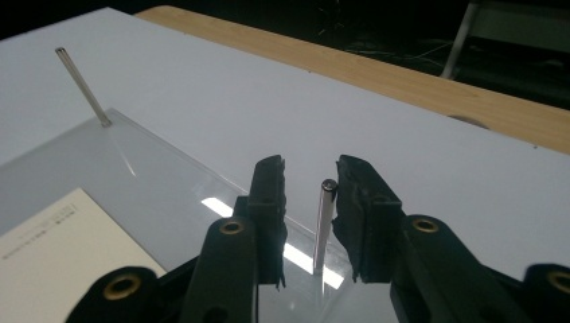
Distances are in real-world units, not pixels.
The distance of pixel (209,86) from pixel (317,150) is about 138 millimeters.
By my estimate, pixel (183,27) is 454 millimeters from the camera.
The z-distance from the camera to pixel (317,150) is 220 millimeters.
From the viewpoint of this photo, pixel (209,86) is 289 millimeters away.
Checking pixel (234,27) against pixel (234,50), the one with less depth is pixel (234,50).
Measured in 3D, the distance from pixel (183,27) to pixel (425,50) is 1624 millimeters.
